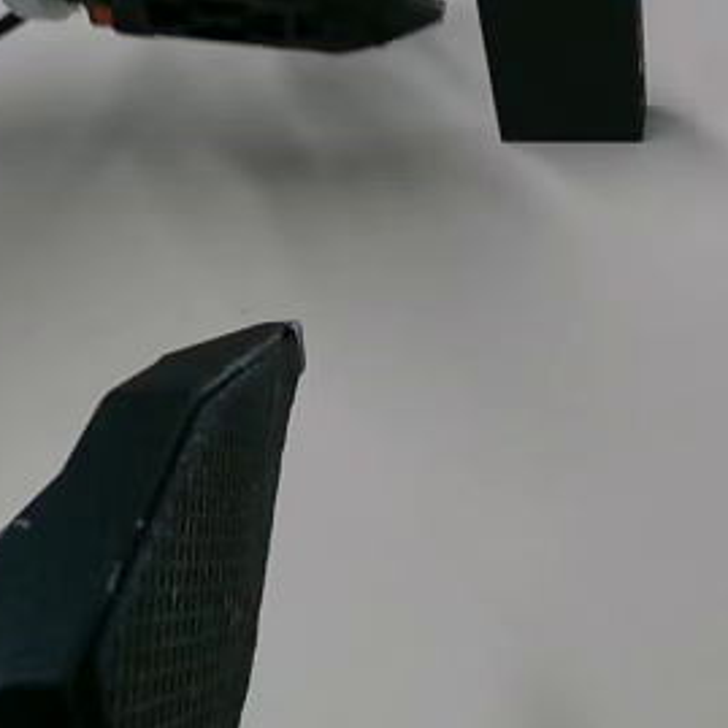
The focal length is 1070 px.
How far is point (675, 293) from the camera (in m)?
0.264
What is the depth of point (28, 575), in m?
0.061
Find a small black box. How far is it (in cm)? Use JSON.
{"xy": [561, 14], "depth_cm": 29.5}
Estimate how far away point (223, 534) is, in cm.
7.7
